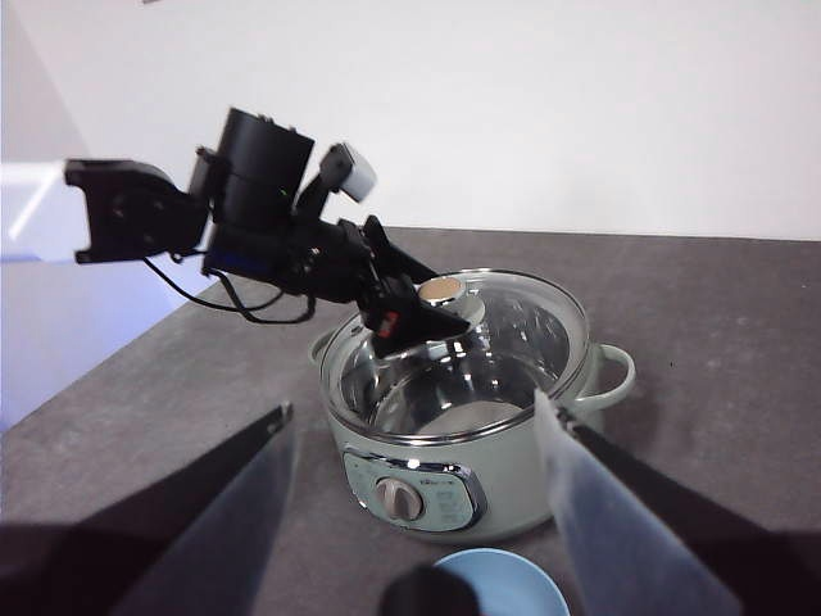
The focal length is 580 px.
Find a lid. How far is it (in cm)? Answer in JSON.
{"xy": [459, 388], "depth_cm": 61.2}
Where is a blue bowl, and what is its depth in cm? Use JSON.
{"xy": [511, 587], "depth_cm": 42.5}
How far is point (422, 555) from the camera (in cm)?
49.8
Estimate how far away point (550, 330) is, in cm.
53.5
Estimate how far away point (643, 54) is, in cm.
73.6
